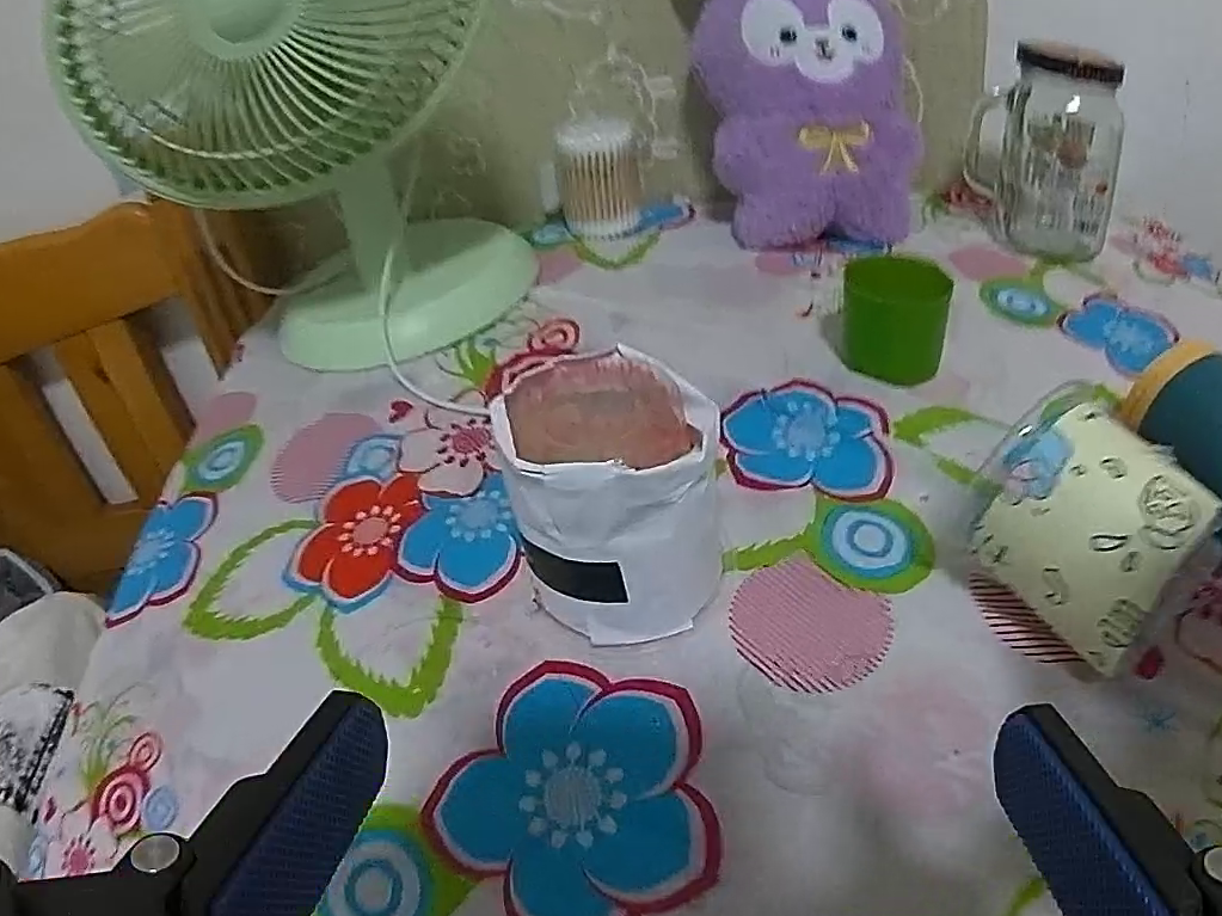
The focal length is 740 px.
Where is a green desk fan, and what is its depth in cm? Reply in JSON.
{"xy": [274, 12], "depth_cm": 21.6}
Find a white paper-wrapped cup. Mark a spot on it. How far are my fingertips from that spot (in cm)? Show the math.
Where the fingertips would meet: pixel (683, 680), depth ~ 13.1 cm
White paper-wrapped cup: pixel (607, 516), depth ~ 20.0 cm
Forward = object depth - fingertip depth = 20.0 - 13.1 = 6.9 cm
Right of the fingertips ~ -2.1 cm
Down from the fingertips ~ -2.7 cm
Total distance = sqrt(forward**2 + right**2 + down**2) = sqrt(6.9**2 + (-2.1)**2 + (-2.7)**2) = 7.7 cm
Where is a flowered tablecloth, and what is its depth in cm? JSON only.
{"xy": [584, 801], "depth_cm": 19.7}
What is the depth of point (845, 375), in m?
0.341
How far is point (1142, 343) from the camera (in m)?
0.356
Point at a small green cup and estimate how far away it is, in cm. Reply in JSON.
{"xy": [895, 319], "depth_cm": 31.3}
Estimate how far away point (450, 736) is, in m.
0.215
